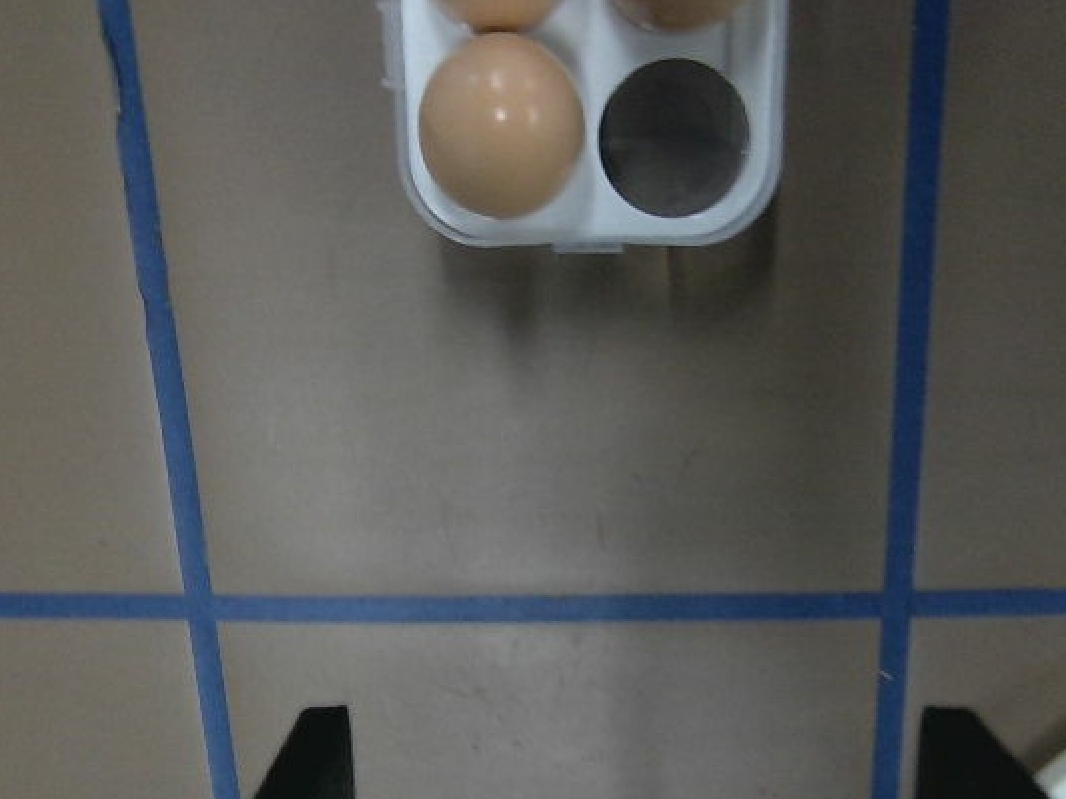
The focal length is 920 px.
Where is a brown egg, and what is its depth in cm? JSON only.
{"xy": [500, 120], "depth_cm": 23.4}
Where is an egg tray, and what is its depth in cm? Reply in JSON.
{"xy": [601, 48], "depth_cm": 25.7}
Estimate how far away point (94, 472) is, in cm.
32.5
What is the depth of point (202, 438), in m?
0.320
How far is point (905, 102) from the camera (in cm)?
28.1
